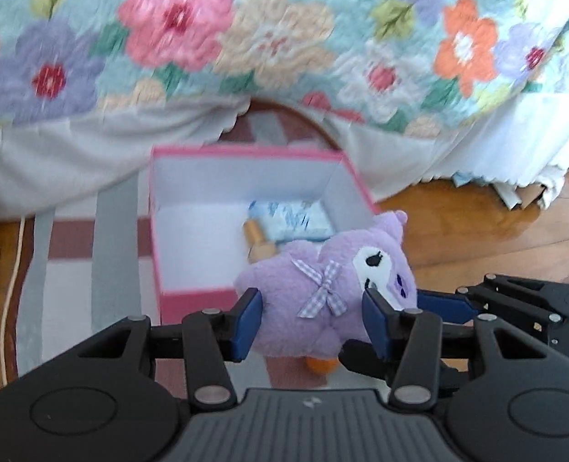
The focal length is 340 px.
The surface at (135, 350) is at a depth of 76 millimetres.
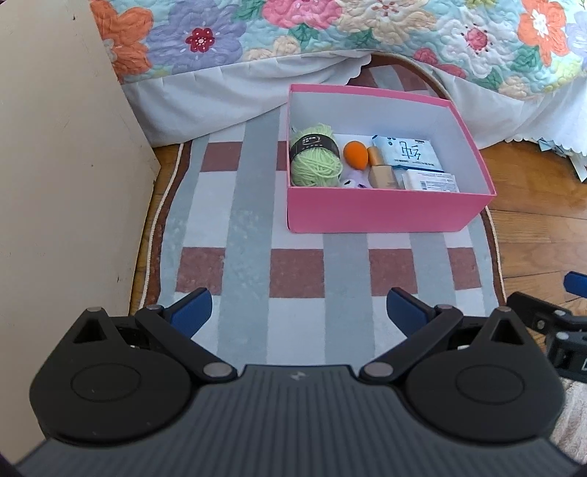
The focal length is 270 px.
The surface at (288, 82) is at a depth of 472 millimetres.
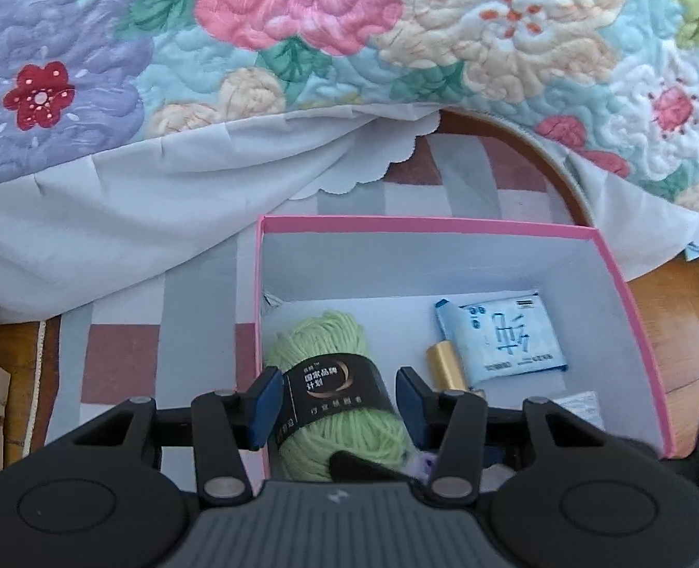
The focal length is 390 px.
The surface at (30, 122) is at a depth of 165 millimetres.
